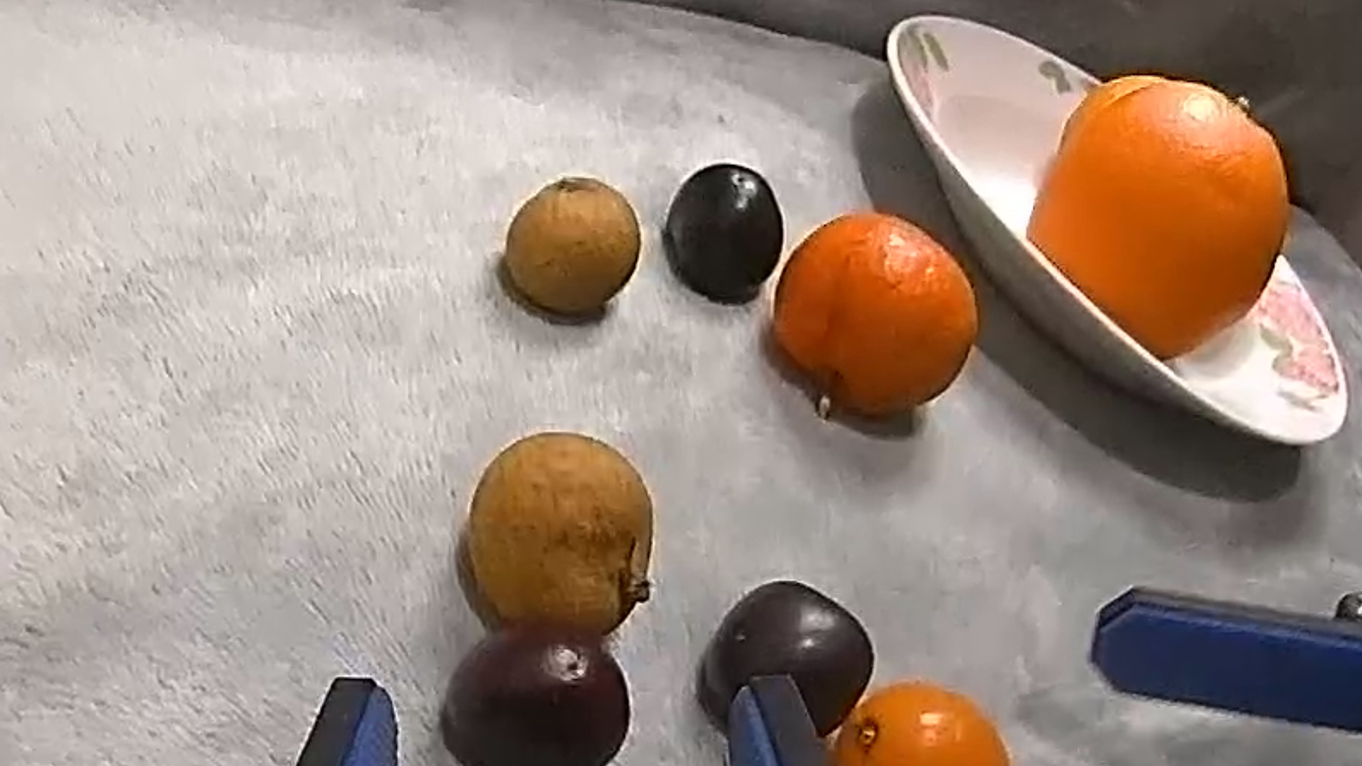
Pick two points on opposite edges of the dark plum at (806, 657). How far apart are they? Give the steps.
Real size ≈ 2.5 cm
Edge pixels: (706, 649), (872, 663)
Apparent size = √((872 − 706)² + (663 − 649)²) = 167 px
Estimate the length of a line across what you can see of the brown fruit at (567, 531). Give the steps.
Real size ≈ 2.6 cm
Edge pixels: (467, 518), (651, 543)
Apparent size = √((651 − 467)² + (543 − 518)²) = 186 px
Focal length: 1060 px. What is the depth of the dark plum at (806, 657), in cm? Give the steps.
Distance from the camera = focal length × real size / apparent size = 1060 × 2.5 / 167 = 15.9 cm
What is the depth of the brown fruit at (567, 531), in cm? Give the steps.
Distance from the camera = focal length × real size / apparent size = 1060 × 2.6 / 186 = 14.8 cm
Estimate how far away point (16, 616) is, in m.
0.12
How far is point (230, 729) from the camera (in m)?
0.13
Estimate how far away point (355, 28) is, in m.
0.24
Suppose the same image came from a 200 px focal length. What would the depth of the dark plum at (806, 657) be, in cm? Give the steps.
Distance from the camera = focal length × real size / apparent size = 200 × 2.5 / 167 = 3.0 cm
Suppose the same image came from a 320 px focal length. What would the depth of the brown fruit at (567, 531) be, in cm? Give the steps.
Distance from the camera = focal length × real size / apparent size = 320 × 2.6 / 186 = 4.5 cm
